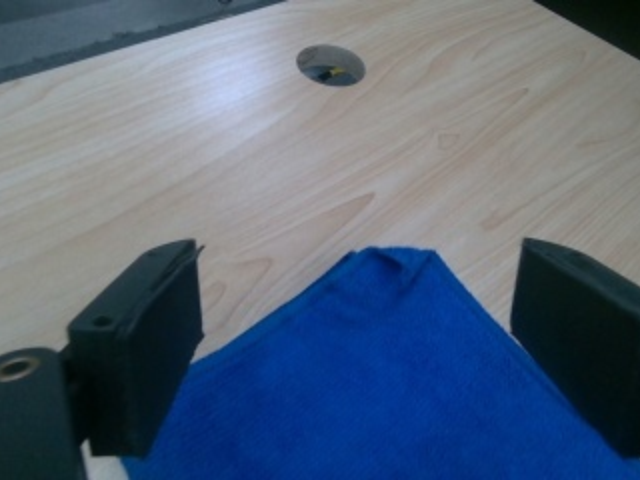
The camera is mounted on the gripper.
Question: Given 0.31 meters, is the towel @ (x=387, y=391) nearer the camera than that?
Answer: Yes.

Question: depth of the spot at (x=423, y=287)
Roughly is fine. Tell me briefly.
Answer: 0.20 meters, roughly.

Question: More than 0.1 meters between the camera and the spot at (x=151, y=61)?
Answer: Yes.

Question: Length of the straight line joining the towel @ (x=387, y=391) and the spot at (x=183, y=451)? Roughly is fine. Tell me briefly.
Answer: About 0.08 meters.

